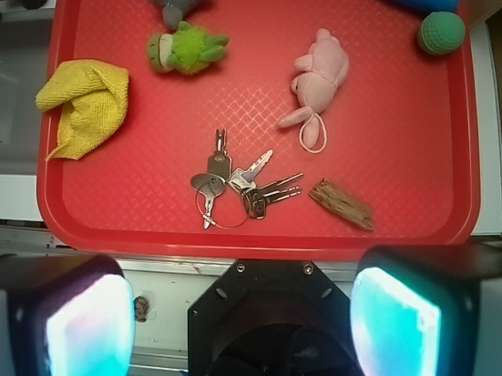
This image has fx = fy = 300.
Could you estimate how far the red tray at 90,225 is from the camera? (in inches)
11.6 inches
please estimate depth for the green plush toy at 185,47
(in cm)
27.2 centimeters
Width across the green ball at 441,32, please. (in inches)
1.6 inches
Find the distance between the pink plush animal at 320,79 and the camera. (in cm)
26.0 centimeters
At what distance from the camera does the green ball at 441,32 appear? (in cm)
26.3 centimeters
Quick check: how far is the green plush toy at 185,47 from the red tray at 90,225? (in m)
0.195 meters
